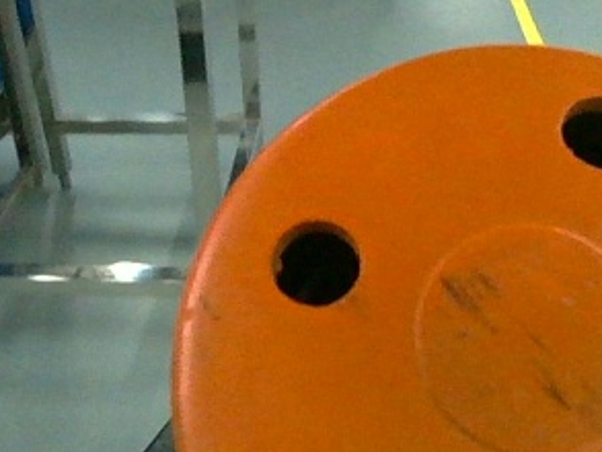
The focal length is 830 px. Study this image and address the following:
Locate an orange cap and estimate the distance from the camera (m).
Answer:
(533,356), 0.076 m

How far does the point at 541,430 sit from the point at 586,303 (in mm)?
13

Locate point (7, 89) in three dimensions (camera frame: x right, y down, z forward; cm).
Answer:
(-64.4, -30.3, 184.1)

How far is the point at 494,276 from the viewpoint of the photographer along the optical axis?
0.080 m

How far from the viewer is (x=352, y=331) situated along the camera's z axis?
79 mm

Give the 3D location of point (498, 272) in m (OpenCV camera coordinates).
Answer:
(0.019, 0.004, 0.080)

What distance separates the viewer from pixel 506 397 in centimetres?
7.6

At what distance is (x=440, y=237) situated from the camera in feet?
0.271

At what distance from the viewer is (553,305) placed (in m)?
0.078

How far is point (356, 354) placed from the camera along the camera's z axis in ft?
0.259

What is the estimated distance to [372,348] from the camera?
0.259 ft

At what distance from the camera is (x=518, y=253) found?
8.0 cm
